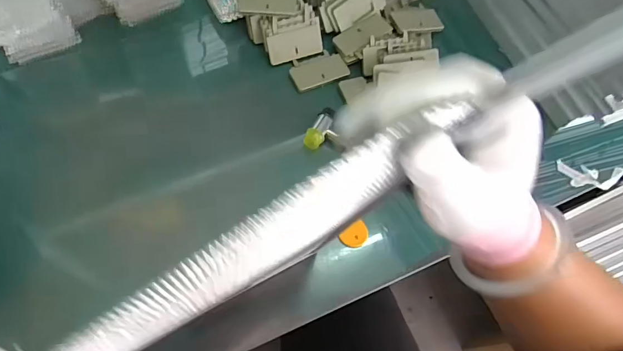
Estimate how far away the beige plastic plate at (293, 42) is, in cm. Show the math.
Edge pixels: (266, 51), (321, 34)
Actual span ≈ 8.7 cm
Span in the image = √((321 - 266)² + (51 - 34)²) = 58 px
Focal length ≈ 400 px
Depth = focal length · actual span / span in the image = 400 · 8.7 / 58 = 60.0 cm
